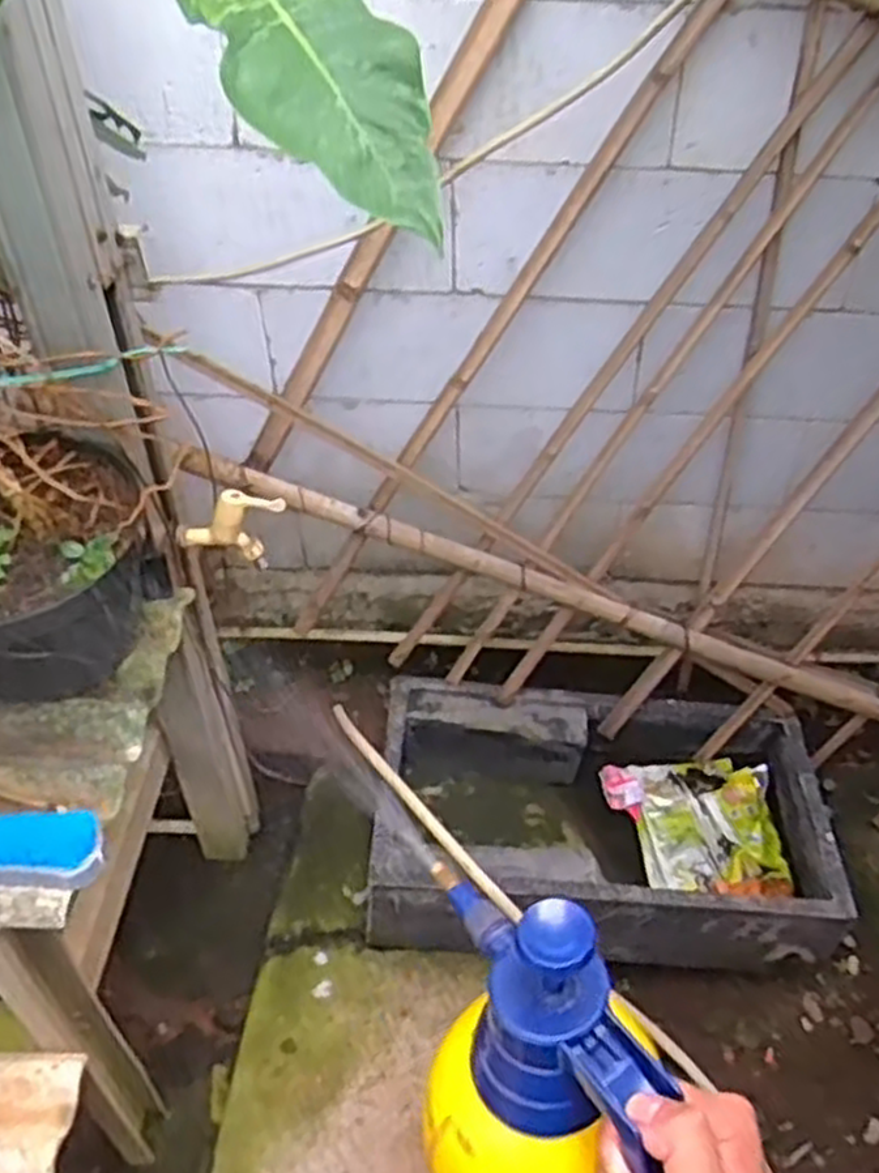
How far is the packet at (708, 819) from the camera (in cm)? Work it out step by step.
Edge pixels: (600, 771), (792, 895)
Physical span ≈ 41.4 cm
Span in the image = sqrt((792 - 600)^2 + (895 - 771)^2) = 229 px
Focal length ≈ 950 px
Distance from the camera = focal length * physical span / span in the image = 950 * 41.4 / 229 = 171.7 cm
